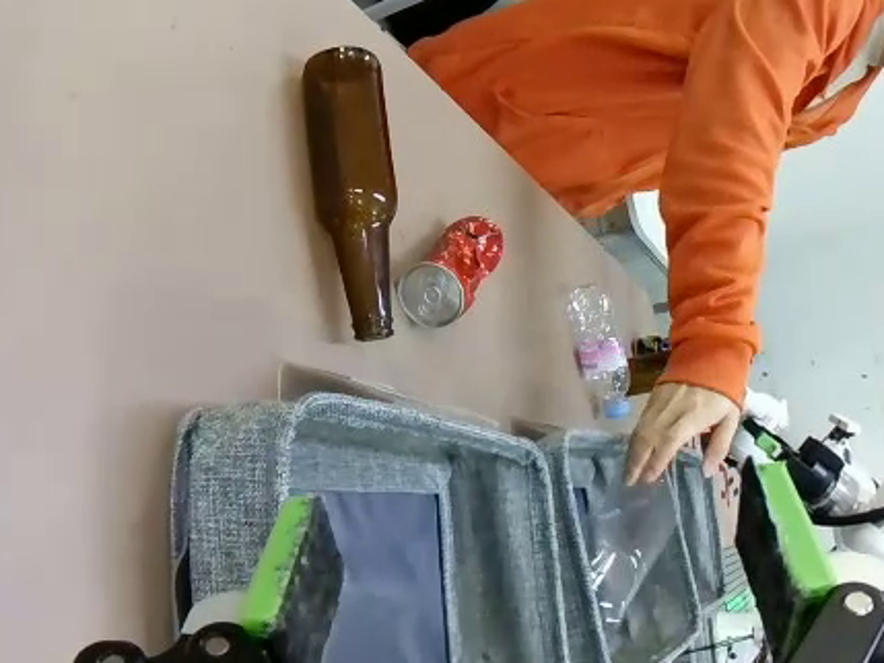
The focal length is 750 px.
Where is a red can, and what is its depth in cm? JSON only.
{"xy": [439, 287], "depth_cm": 53.7}
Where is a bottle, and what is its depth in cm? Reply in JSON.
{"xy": [353, 176], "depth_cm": 46.3}
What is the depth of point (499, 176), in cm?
77.7
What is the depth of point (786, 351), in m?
3.626
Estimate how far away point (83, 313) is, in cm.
29.8
